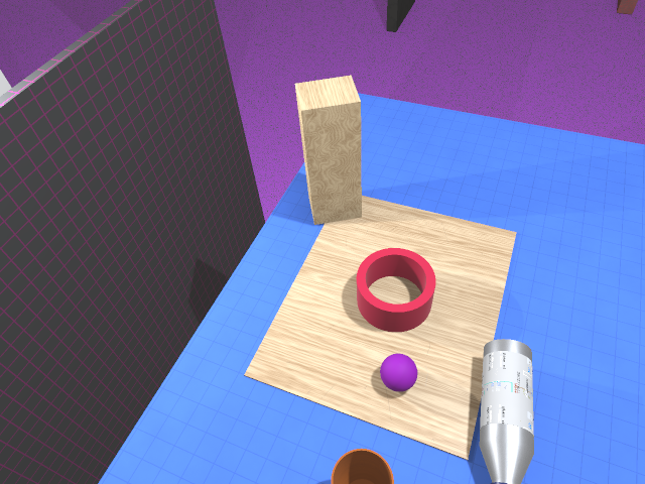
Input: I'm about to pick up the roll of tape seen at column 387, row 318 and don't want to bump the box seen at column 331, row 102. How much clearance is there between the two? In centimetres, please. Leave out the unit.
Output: 10.5
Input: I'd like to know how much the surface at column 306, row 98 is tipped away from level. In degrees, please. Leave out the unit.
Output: 0
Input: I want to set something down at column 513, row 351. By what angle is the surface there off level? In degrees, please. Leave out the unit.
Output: 3
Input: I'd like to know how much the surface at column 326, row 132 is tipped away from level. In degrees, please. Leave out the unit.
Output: 90
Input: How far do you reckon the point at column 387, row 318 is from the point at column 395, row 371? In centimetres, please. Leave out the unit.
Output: 7.4
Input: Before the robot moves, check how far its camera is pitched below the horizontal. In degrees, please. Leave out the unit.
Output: 50
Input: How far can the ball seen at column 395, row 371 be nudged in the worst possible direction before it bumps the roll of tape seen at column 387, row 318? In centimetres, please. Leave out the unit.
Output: 4.3
